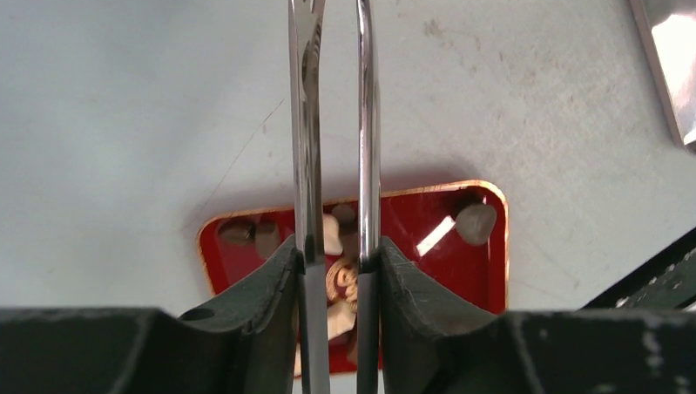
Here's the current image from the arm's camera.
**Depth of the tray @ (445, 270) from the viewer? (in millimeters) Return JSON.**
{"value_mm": 319}

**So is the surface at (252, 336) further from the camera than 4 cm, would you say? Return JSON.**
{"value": true}

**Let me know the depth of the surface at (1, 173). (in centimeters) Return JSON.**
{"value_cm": 29.2}

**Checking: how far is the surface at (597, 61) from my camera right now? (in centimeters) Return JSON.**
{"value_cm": 26.3}

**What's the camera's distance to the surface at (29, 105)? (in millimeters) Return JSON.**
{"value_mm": 274}

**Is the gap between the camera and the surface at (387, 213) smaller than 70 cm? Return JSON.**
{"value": true}

